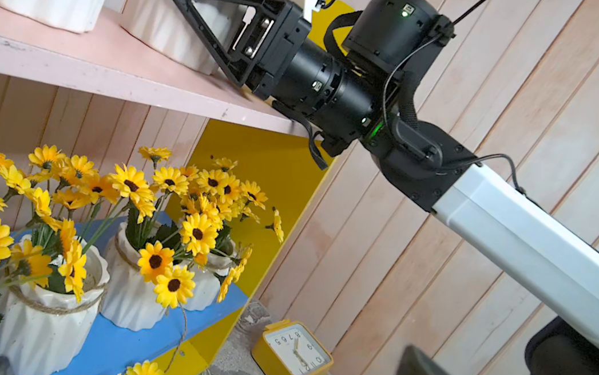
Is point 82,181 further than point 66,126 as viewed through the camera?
No

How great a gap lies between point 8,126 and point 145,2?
38.9 cm

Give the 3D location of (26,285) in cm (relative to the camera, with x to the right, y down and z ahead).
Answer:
(-20.2, 7.0, 25.5)

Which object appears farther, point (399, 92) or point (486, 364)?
point (486, 364)

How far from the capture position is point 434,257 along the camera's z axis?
83.3 cm

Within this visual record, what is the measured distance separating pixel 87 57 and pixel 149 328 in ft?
1.109

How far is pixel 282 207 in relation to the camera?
54.9 cm

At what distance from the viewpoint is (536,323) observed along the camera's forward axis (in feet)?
2.576

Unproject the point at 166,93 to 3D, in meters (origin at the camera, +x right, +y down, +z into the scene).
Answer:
(-0.070, -0.046, 0.190)

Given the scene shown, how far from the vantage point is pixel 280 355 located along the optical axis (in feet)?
2.308

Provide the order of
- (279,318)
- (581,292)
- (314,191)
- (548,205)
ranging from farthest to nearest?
(279,318) > (548,205) > (314,191) > (581,292)

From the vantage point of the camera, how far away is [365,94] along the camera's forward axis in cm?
33.8

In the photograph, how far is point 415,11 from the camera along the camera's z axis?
0.317 meters

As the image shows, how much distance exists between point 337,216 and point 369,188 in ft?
0.289

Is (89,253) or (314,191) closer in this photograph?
(89,253)

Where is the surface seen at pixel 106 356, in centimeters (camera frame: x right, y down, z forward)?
(-18.4, 15.2, 34.9)

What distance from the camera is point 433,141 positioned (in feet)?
1.100

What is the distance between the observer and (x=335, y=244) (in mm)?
896

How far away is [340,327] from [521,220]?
60.3 cm

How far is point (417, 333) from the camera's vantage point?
849mm

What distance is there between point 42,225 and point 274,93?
0.638 ft

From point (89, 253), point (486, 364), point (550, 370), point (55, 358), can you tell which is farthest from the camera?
point (486, 364)

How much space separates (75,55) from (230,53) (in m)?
0.135
